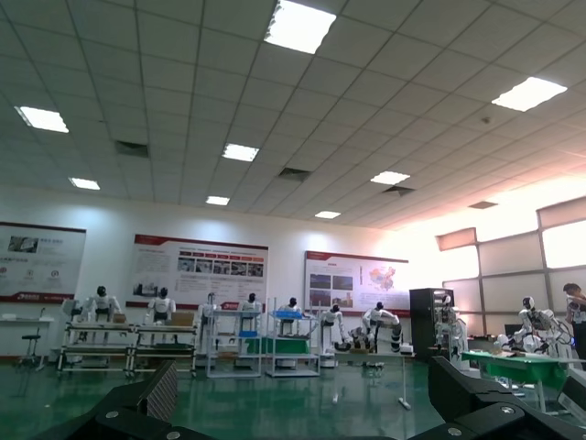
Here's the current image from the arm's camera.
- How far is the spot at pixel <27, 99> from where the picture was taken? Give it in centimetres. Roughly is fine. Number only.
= 459
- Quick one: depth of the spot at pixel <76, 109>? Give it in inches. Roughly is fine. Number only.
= 188
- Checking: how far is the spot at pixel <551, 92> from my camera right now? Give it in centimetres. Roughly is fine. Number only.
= 414
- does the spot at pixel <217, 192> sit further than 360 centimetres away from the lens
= Yes.
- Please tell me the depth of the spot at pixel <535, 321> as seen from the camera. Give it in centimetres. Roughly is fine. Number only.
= 562
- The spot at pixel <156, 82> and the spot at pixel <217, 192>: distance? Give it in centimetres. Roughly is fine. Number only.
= 383
